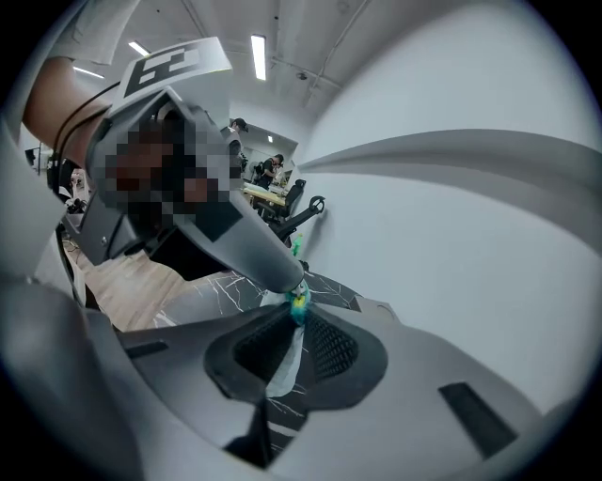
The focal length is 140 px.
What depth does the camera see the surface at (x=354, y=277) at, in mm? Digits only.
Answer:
806
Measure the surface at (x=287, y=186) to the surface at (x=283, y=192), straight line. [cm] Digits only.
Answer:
88.0
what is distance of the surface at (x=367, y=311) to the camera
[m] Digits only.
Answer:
0.418
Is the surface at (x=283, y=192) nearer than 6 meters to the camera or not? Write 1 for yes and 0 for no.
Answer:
1
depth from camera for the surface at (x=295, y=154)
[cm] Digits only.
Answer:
354.0
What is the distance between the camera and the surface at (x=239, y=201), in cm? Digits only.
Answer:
7.3
